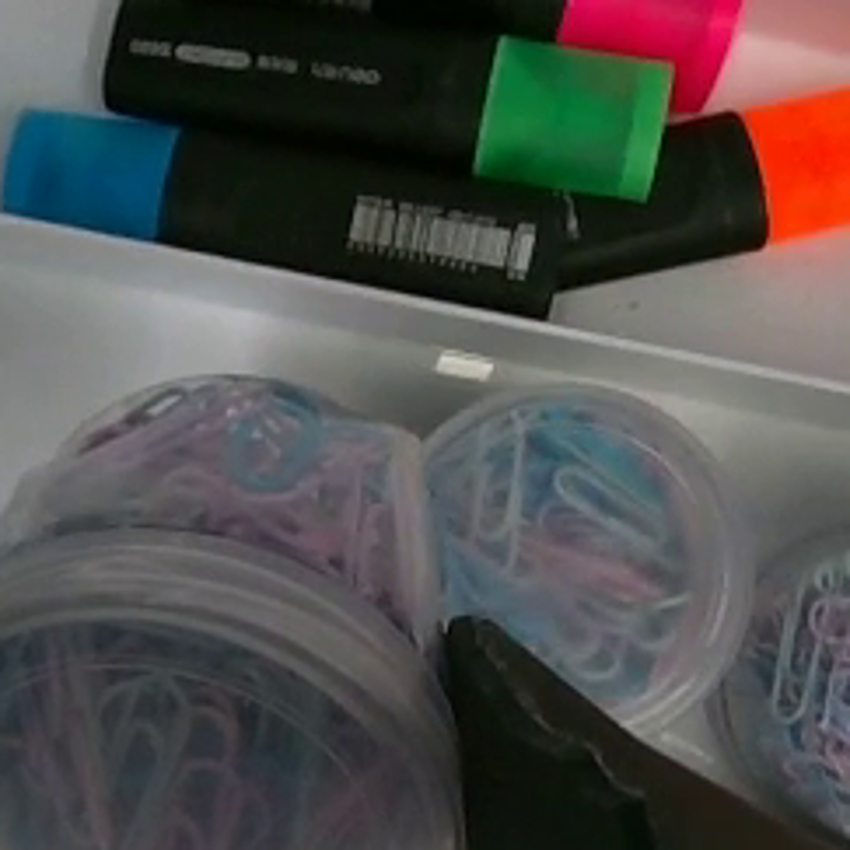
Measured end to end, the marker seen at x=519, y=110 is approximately ten centimetres.
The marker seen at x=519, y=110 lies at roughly twenty-five centimetres from the camera.
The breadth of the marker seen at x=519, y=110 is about two centimetres.
